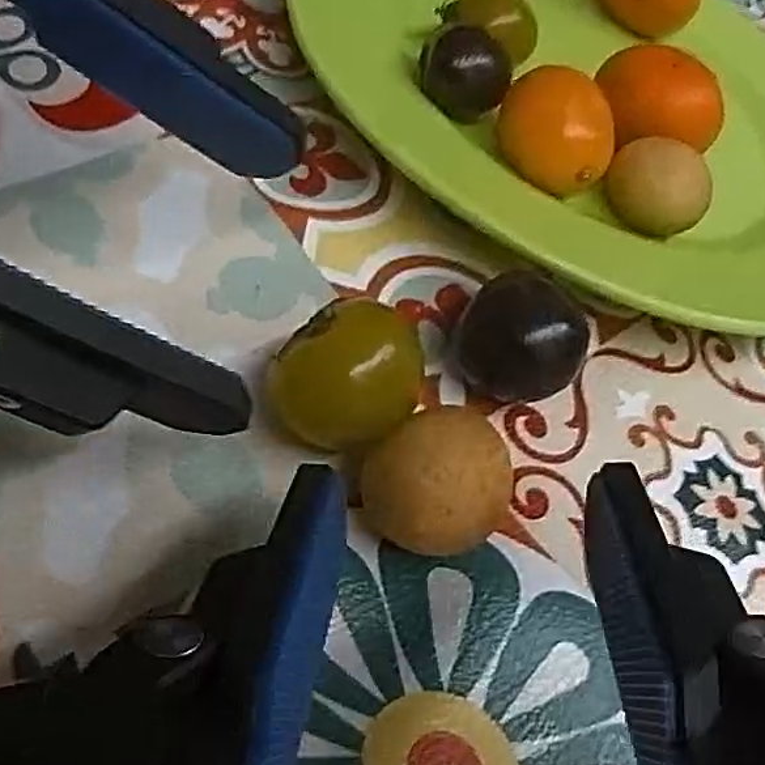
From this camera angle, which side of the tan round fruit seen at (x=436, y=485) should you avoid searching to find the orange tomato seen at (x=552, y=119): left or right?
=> Left.
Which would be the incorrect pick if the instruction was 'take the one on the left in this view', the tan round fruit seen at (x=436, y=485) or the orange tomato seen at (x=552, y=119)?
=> The orange tomato.
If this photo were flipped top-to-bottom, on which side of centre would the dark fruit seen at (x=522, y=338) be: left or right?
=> Right.
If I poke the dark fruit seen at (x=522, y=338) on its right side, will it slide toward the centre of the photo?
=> Yes.
